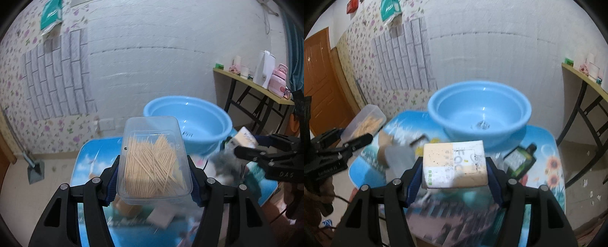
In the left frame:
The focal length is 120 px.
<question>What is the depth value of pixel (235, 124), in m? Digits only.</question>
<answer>1.197</answer>
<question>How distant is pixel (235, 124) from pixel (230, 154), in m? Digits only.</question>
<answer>1.296</answer>
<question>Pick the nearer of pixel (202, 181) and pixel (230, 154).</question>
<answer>pixel (202, 181)</answer>
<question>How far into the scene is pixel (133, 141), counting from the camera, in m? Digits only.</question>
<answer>0.110</answer>
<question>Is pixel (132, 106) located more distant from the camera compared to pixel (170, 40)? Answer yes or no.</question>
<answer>Yes</answer>
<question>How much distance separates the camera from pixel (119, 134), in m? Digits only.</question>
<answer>0.890</answer>
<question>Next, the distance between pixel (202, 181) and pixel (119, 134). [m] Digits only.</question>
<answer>0.871</answer>
